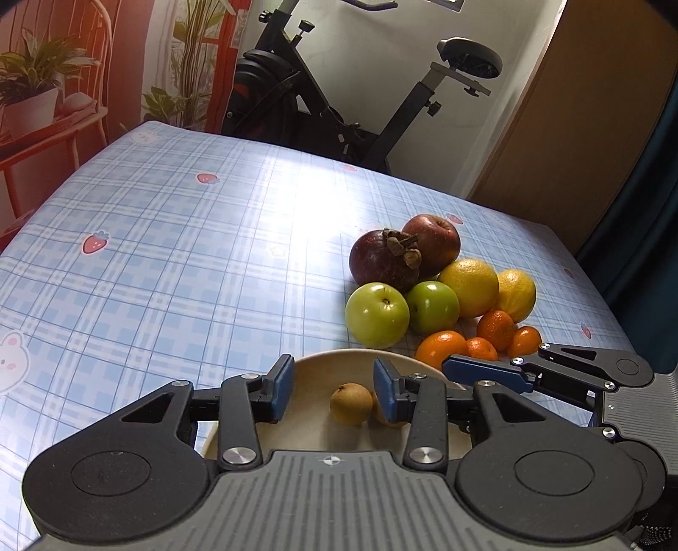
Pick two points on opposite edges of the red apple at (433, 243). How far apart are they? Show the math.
Real span ≈ 5.7 cm
Edges: (423, 213), (443, 269)
Apparent span = sqrt((443 - 423)^2 + (269 - 213)^2) = 59 px
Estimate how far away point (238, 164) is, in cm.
38.0
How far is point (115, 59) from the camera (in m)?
0.47
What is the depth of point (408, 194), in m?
0.46
